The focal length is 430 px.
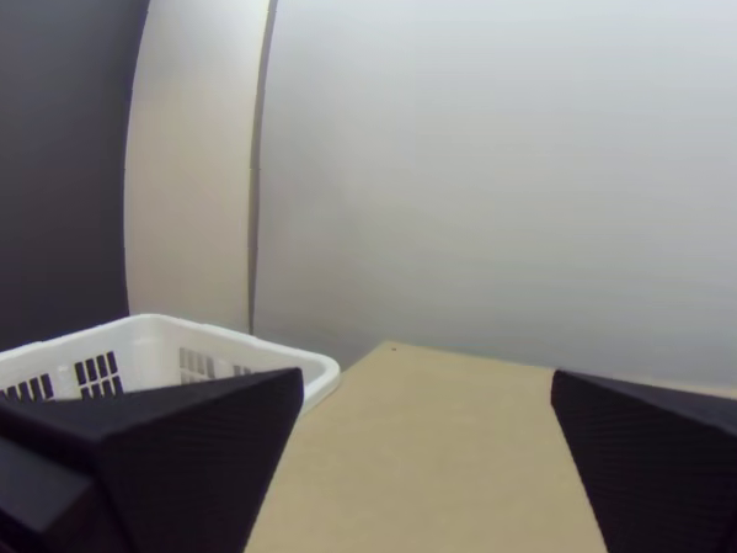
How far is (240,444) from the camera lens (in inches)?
3.06

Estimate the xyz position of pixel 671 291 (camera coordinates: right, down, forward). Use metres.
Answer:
(0.462, 0.024, 0.532)

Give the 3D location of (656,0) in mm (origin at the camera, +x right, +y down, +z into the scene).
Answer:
(439, -445, 450)

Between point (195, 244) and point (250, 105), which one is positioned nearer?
point (250, 105)

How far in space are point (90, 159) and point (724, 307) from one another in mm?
1474

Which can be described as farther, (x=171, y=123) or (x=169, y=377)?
(x=171, y=123)

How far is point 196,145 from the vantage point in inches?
36.09

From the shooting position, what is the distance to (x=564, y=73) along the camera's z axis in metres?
0.552

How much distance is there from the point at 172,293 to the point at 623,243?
1.029 meters

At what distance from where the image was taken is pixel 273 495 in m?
0.253

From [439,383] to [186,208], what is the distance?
797 mm

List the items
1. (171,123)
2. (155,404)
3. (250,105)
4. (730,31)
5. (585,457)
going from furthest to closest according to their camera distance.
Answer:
1. (171,123)
2. (250,105)
3. (730,31)
4. (585,457)
5. (155,404)

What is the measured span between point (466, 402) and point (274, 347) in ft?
0.858

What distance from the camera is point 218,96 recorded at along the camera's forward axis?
2.833 feet

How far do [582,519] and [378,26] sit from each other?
0.771m

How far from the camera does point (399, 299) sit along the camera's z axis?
740mm

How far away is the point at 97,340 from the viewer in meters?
0.554

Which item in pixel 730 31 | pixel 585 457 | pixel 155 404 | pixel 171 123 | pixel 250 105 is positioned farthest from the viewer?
pixel 171 123

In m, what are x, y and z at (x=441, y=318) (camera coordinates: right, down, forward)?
(0.122, 0.071, 0.711)

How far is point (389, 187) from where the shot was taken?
2.350ft

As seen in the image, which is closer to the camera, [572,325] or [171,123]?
[572,325]

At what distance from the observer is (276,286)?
86.4 centimetres

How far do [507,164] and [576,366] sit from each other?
34.5cm
